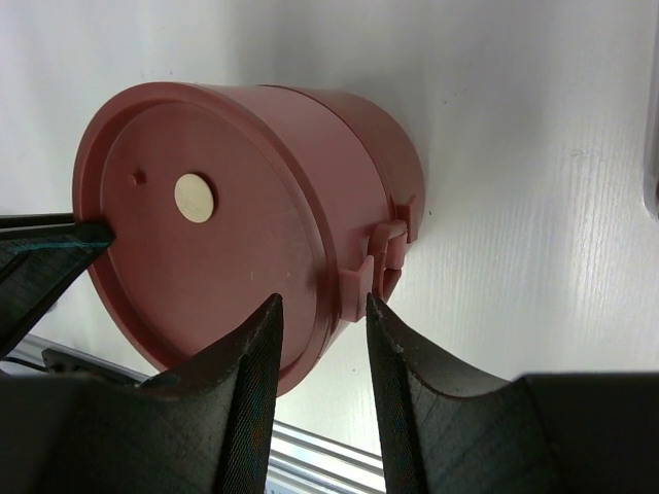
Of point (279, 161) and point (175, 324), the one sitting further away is point (175, 324).
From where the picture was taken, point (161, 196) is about 0.182 m away.
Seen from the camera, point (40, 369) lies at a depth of 0.631 m.
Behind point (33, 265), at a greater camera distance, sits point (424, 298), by 0.126 m.
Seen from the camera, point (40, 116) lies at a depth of 0.452 m.
